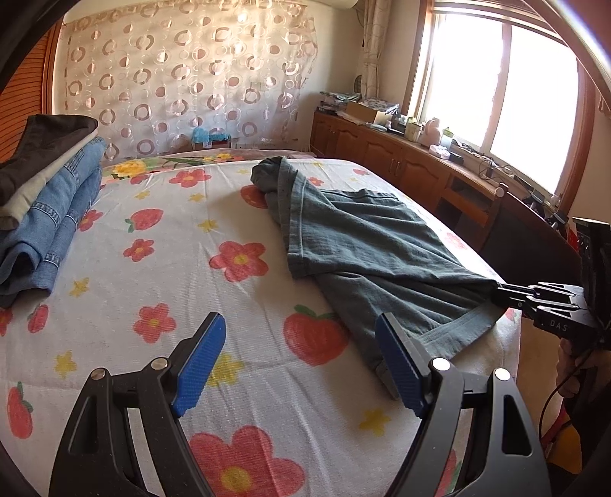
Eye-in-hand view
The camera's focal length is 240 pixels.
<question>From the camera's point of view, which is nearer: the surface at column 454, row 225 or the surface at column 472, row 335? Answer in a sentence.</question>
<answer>The surface at column 472, row 335 is closer to the camera.</answer>
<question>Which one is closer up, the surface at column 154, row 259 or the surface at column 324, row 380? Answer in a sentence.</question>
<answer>The surface at column 324, row 380 is nearer the lens.</answer>
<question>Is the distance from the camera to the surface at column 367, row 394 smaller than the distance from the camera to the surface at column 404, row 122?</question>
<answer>Yep.</answer>
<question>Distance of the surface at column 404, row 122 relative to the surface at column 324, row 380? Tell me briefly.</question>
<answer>About 195.6 centimetres.</answer>
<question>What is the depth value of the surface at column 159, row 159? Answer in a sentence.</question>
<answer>I'd say 107.7 centimetres.</answer>
